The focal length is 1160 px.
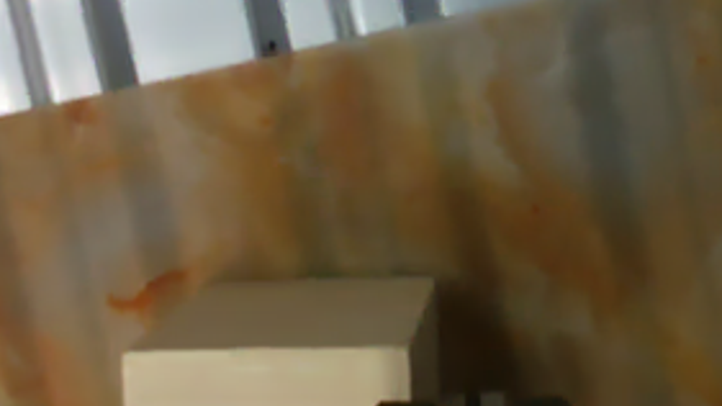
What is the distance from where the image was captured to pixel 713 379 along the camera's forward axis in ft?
1.01

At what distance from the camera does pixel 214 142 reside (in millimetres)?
306

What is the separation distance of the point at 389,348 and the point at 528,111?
91 mm

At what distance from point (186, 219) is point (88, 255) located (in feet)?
0.09

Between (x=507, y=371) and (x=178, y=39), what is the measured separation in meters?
0.12

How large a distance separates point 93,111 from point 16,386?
7.5 centimetres

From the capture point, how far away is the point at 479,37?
298 millimetres

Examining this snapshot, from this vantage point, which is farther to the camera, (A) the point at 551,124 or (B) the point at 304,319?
(A) the point at 551,124

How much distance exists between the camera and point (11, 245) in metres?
0.31

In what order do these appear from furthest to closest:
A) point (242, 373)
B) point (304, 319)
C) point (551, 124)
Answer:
point (551, 124) > point (304, 319) > point (242, 373)

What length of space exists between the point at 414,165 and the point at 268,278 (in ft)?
0.16

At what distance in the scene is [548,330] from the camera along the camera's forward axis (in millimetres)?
309

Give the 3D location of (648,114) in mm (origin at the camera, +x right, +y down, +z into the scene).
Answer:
(75, -23, 298)

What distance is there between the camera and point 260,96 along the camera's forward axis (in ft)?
1.00

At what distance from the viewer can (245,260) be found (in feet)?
1.02

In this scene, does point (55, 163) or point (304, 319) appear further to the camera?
point (55, 163)

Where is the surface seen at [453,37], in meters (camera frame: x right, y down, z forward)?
(0.024, -0.043, 0.298)

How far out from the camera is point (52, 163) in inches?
12.22

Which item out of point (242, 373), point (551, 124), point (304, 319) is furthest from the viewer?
point (551, 124)

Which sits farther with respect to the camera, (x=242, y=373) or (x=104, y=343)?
(x=104, y=343)

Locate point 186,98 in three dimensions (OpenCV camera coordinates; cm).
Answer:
(-4.5, -2.7, 30.5)

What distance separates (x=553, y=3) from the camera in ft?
0.97

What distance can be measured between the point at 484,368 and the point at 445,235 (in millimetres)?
37
